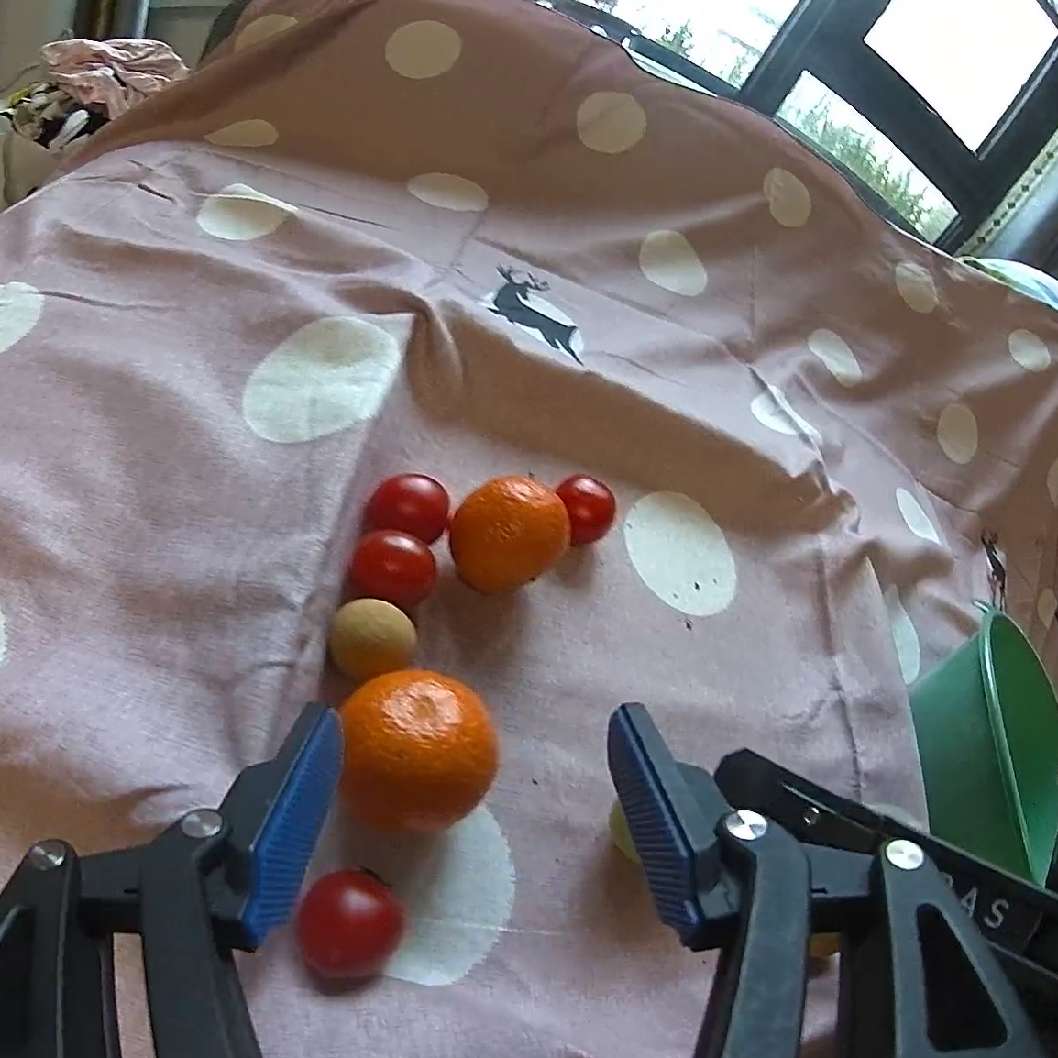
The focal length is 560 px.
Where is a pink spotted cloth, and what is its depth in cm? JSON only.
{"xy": [116, 488], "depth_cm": 17.1}
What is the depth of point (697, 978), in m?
0.15
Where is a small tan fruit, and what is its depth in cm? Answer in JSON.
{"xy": [373, 639], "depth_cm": 15.8}
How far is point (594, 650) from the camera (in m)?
0.21
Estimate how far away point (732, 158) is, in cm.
39.5
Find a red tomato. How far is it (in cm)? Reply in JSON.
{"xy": [347, 923], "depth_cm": 11.3}
